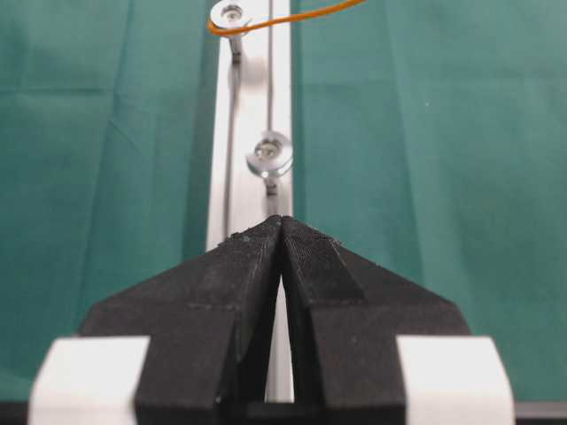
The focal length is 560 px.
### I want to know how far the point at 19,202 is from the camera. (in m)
0.430 m from the camera.

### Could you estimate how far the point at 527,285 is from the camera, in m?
Looks like 0.387 m.

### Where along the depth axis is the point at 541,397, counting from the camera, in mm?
It's about 348 mm away.

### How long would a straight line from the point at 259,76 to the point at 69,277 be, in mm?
approx 225 mm

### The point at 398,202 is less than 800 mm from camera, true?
yes

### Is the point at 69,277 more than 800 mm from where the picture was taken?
no

